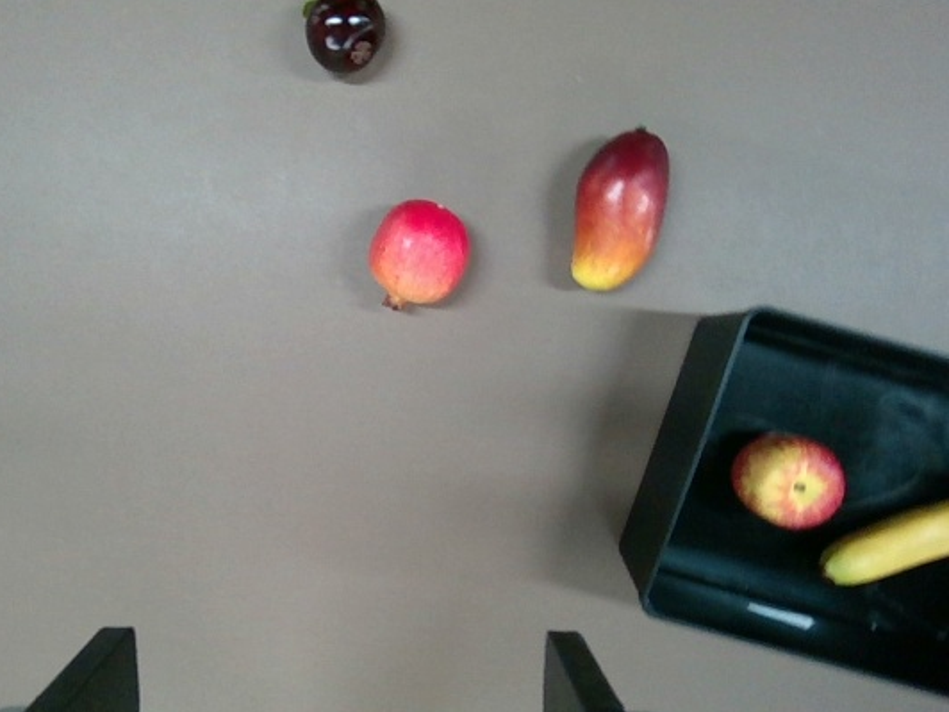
Cutting a strip off one side of this photo to lose the banana but keep the red-orange mango-like fruit at pixel <621, 188>, which side should I cut, right or left? right
Trimming the image from the bottom edge upward, which of the apple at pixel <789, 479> or the red-orange mango-like fruit at pixel <621, 188> stays visible longer? the red-orange mango-like fruit
Which half of the frame is the better place to drop a tool that must not touch the apple, right or left? left
If the banana and the red-orange mango-like fruit at pixel <621, 188> traded places in a tray, with the red-orange mango-like fruit at pixel <621, 188> moving to where the banana is, which way in the image would the red-orange mango-like fruit at pixel <621, 188> move, left or right? right
